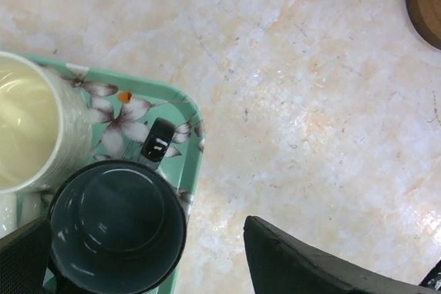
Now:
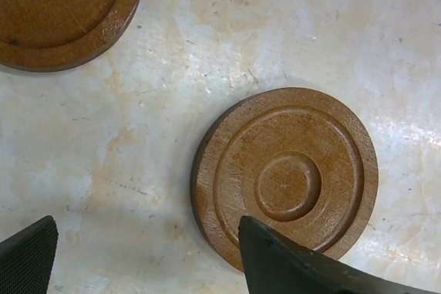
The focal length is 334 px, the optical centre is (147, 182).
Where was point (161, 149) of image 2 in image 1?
[327, 12]
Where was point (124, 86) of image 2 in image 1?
out of view
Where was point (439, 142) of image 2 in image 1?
out of view
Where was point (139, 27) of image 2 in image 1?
out of view
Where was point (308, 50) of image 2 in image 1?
out of view
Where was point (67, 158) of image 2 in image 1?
out of view
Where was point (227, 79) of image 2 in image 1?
out of view
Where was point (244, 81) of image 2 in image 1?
out of view
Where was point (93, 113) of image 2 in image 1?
out of view
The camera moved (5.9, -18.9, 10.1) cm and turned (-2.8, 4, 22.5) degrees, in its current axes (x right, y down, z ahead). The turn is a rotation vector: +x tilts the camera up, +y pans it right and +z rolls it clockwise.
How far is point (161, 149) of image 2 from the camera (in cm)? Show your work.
In image 1: (327, 12)
Lens distortion: small
With the camera's turn undone = (327, 12) rotated by (2.8, -4, -22.5) degrees = (223, -56)
Shift in y = -56 - 149 = -205 px
Pixels from centre = -56 - 182 = -238 px
Depth = (focal length · move down - pixels from centre · move ahead) / shift = (334 · (-18.9) - (-238) · 10.1) / (-205) = (-6312.6 - (-2403.8)) / (-205) = -3908.8 / (-205) = 19.1 cm
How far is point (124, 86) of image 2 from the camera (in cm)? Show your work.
In image 1: out of view, so can't triangulate
Depth ≈ 18.1 cm
